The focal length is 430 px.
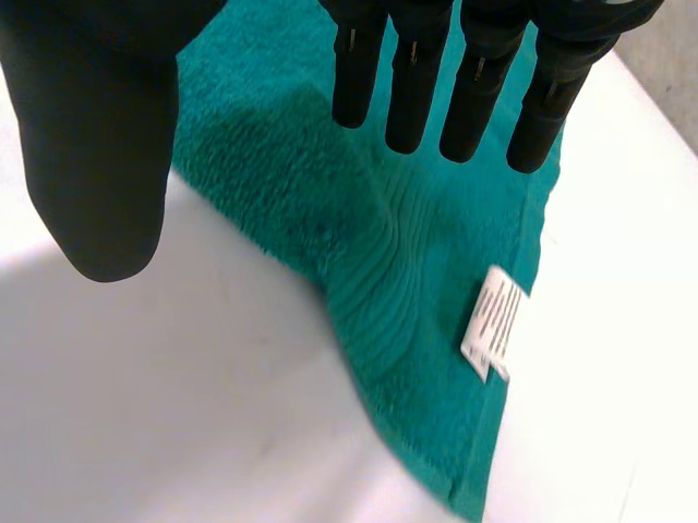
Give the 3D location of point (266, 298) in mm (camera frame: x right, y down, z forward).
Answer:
(-27, 14, 147)

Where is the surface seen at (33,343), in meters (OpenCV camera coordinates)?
(-0.082, 0.023, 0.112)

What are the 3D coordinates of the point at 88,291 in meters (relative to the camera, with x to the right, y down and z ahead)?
(-0.073, 0.010, 0.122)

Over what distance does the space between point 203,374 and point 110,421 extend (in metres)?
0.03

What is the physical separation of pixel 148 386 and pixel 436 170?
0.513ft

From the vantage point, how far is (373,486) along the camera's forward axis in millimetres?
145

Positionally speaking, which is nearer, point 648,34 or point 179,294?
point 179,294

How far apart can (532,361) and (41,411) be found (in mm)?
198

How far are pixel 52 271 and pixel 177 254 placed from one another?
0.03 m

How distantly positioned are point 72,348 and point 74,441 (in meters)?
0.02

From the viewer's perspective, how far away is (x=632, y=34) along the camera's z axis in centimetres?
50.0

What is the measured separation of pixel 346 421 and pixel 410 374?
31mm

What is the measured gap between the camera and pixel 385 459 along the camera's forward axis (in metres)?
0.15

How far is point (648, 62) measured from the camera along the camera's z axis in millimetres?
499

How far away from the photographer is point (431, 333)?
0.575ft

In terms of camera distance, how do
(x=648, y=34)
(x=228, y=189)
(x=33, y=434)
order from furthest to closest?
1. (x=648, y=34)
2. (x=228, y=189)
3. (x=33, y=434)

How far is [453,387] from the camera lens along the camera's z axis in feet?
0.57

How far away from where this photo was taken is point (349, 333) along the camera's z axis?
6.14 inches

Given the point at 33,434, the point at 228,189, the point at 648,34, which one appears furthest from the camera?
the point at 648,34

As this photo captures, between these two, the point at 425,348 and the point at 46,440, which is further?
the point at 425,348

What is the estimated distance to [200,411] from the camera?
0.13 m

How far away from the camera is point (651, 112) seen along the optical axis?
459mm

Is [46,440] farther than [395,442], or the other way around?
[395,442]
